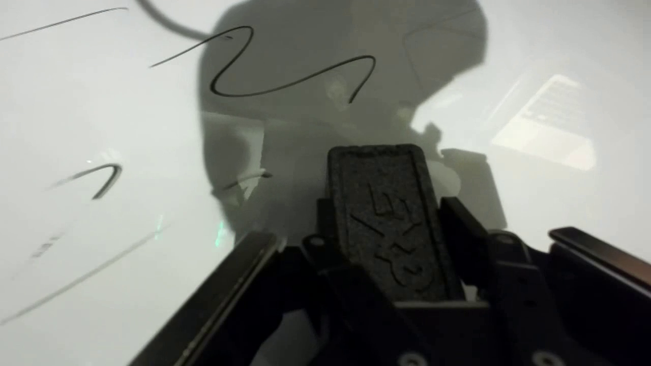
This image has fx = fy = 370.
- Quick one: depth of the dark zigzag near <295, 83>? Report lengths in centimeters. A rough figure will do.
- 28 centimeters
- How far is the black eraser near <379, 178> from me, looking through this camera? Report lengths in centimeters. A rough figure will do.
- 17 centimeters
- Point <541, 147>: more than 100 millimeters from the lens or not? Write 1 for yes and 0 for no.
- 1
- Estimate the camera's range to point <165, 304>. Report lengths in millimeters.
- 188 millimeters
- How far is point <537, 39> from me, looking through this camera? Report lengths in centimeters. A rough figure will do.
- 34 centimeters
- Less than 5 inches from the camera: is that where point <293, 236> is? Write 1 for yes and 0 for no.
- 0
